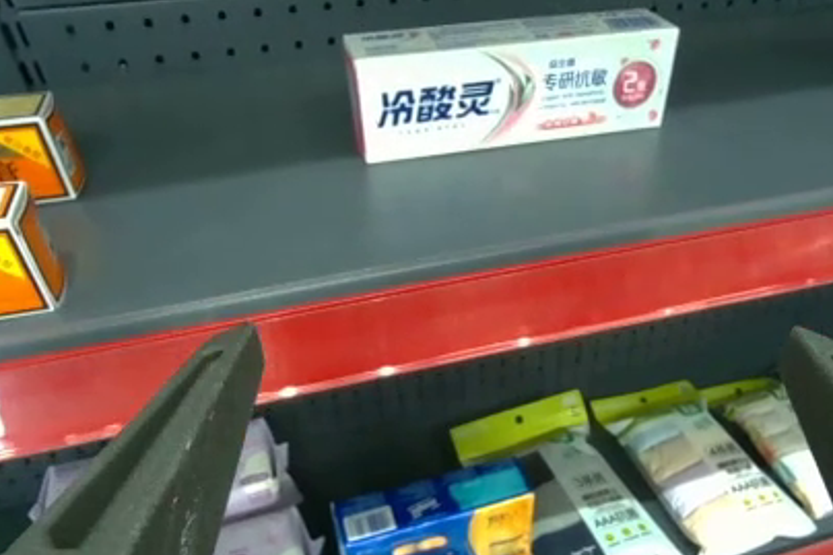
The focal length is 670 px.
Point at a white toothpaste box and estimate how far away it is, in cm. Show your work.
Pixel: (464, 87)
Edge pixels: (353, 99), (671, 64)
Apparent size = sqrt((671 - 353)**2 + (99 - 64)**2) = 320 px
Real size ~ 19.1 cm
Distance from the camera = focal length * real size / apparent size = 670 * 19.1 / 320 = 40.0 cm
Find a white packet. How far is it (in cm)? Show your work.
Pixel: (730, 508)
Edge pixels: (669, 411), (757, 545)
Apparent size = sqrt((757 - 669)**2 + (545 - 411)**2) = 160 px
Real size ~ 17.5 cm
Distance from the camera = focal length * real size / apparent size = 670 * 17.5 / 160 = 73.3 cm
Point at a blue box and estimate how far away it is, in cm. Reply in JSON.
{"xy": [438, 533], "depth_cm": 54.1}
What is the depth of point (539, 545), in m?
0.644
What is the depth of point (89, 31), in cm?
47.1
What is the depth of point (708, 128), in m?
0.419
